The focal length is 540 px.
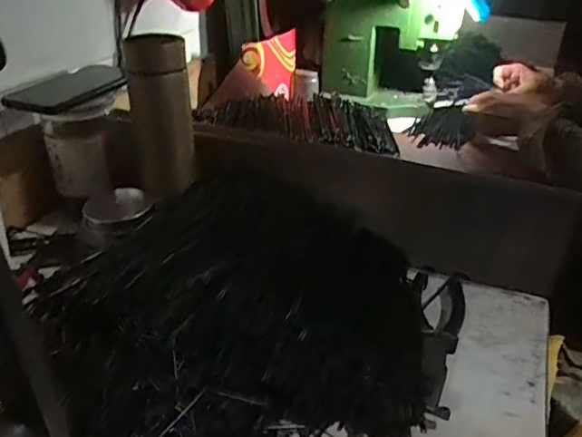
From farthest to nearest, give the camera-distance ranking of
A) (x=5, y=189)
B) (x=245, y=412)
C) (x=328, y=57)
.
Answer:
(x=328, y=57) > (x=5, y=189) > (x=245, y=412)

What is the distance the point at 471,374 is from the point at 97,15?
0.64 metres

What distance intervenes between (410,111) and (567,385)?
1.811 feet

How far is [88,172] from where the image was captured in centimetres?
63.1

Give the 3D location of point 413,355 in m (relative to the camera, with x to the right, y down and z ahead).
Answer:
(0.104, 0.117, 0.458)

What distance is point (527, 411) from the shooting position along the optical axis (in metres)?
0.43

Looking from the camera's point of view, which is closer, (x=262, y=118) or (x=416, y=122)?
(x=262, y=118)

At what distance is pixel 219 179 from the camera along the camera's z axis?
594mm

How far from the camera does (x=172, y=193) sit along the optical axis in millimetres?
619

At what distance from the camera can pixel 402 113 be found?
3.478 ft

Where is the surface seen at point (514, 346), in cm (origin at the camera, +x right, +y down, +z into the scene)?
(20.2, 11.6, 48.8)

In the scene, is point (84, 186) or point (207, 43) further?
point (207, 43)

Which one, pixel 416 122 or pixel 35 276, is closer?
pixel 35 276

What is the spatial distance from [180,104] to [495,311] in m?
0.38

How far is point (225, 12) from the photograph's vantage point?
0.93m

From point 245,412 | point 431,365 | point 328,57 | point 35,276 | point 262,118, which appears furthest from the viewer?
point 328,57

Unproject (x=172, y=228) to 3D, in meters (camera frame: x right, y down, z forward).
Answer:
(-0.138, 0.011, 0.629)

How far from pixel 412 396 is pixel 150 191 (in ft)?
1.21

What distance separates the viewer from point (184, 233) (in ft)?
2.05

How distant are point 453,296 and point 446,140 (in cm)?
45.9

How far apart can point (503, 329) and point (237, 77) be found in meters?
0.60

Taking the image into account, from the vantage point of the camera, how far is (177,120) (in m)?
0.58

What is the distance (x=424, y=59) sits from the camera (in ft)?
3.29
